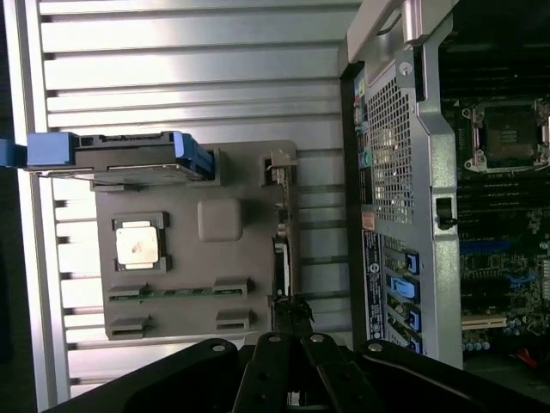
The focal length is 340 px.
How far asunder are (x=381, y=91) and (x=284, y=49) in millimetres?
141

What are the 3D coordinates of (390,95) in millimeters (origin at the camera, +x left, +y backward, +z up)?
(-92, -268, 92)

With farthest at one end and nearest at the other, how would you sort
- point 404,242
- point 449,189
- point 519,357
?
point 519,357 → point 404,242 → point 449,189

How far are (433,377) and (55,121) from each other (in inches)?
16.57

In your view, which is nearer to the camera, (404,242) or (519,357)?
(404,242)

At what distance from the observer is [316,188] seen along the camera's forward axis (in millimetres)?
378

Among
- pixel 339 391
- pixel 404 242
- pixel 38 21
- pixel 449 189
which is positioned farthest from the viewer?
pixel 38 21

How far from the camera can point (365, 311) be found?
366mm

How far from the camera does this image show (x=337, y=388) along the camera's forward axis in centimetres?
7.9

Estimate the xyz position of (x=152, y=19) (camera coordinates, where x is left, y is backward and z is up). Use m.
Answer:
(0.133, -0.367, 0.209)

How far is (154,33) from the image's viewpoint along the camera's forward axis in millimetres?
367

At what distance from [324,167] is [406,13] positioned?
0.598ft

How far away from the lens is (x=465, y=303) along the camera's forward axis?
366 millimetres

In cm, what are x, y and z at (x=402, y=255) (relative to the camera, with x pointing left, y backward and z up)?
(-10.0, -26.4, -3.5)

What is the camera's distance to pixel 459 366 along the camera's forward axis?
8.40 inches

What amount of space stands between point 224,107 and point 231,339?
10.20 inches

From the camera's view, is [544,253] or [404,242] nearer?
[404,242]

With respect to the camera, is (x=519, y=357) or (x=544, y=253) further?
(x=544, y=253)

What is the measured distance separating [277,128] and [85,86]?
21.5 cm

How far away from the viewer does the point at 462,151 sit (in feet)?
1.18

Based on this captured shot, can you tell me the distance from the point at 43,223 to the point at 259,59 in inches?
11.75

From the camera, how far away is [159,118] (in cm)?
37.0

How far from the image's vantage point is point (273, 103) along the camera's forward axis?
0.37 meters
